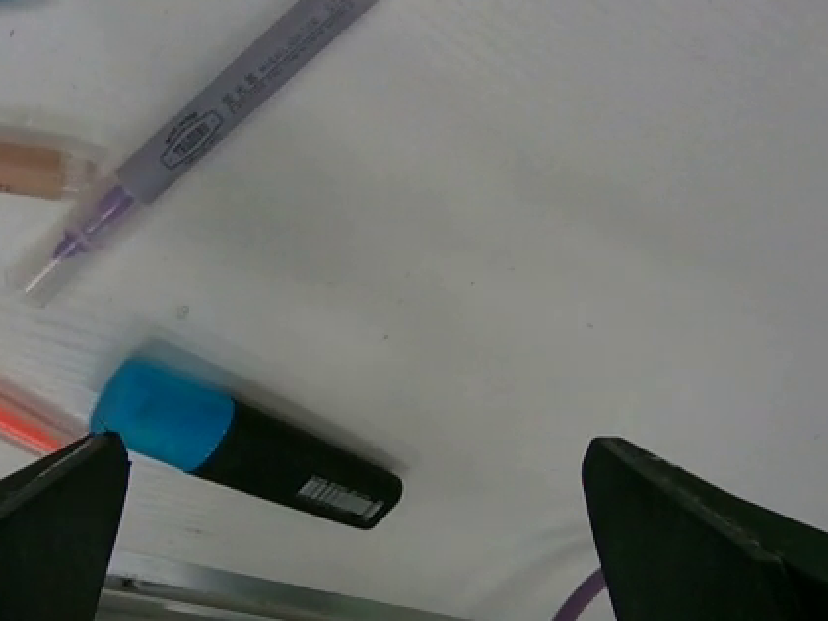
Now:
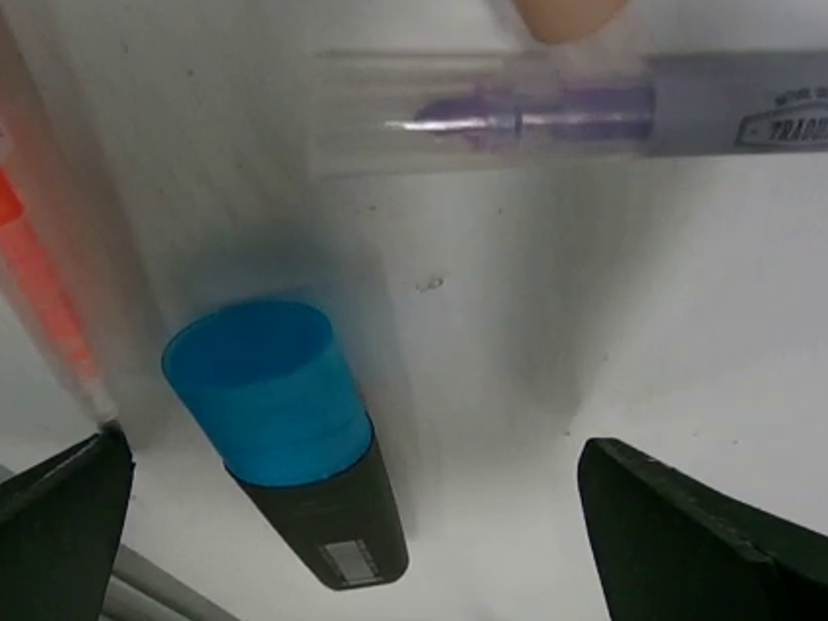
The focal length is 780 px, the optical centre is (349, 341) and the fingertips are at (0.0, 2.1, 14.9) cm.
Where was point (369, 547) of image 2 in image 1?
[332, 479]
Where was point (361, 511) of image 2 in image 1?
[283, 455]
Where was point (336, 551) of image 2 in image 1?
[312, 493]
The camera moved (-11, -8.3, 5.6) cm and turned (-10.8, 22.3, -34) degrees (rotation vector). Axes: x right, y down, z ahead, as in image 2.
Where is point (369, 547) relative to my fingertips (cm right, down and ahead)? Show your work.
Same point in image 1: (332, 479)
Lens distortion: small
Without the rotation = (332, 479) rotated by (10.8, -22.3, 34) degrees = (-10, 213)
Shift in x = -10 − 369 = -379 px
Pixels from centre = -10 − 349 = -359 px
Depth = (focal length × move right − pixels from centre × move ahead) ÷ shift = (780 × (-11) − (-359) × 5.6) ÷ (-379) = (-8580 − (-2010.4)) ÷ (-379) = -6569.6 ÷ (-379) = 17.3 cm
Right of the camera = (x − centre x) × depth ÷ focal length = (369 − 349) × 17.3 ÷ 780 = 0.4 cm
Down from the camera = (y − centre y) × depth ÷ focal length = (547 − 341) × 17.3 ÷ 780 = 4.6 cm
Offset = (right, down, depth) − fingertips = (0.4, 4.6, 17.3) − (0.0, 2.1, 14.9) = (0.4, 2.5, 2.4) cm
If I closed now, would that point be between the fingertips? no
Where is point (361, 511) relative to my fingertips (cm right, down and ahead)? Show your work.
Same point in image 1: (283, 455)
Lens distortion: small
Without the rotation = (283, 455) rotated by (10.8, -22.3, 34) degrees = (-48, 159)
Shift in x = -48 − 361 = -409 px
Pixels from centre = -48 − 349 = -397 px
Depth = (focal length × move right − pixels from centre × move ahead) ÷ shift = (780 × (-11) − (-397) × 5.6) ÷ (-409) = (-8580 − (-2223.2)) ÷ (-409) = -6356.8 ÷ (-409) = 15.5 cm
Right of the camera = (x − centre x) × depth ÷ focal length = (361 − 349) × 15.5 ÷ 780 = 0.2 cm
Down from the camera = (y − centre y) × depth ÷ focal length = (511 − 341) × 15.5 ÷ 780 = 3.4 cm
Offset = (right, down, depth) − fingertips = (0.2, 3.4, 15.5) − (0.0, 2.1, 14.9) = (0.2, 1.3, 0.6) cm
If I closed now, would that point be between the fingertips? maybe
